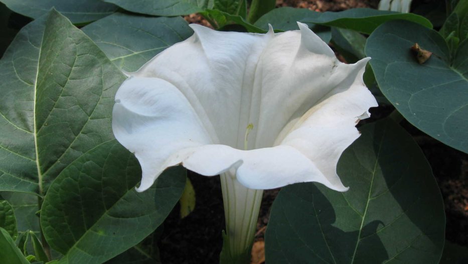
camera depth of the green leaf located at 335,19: 39.3 cm
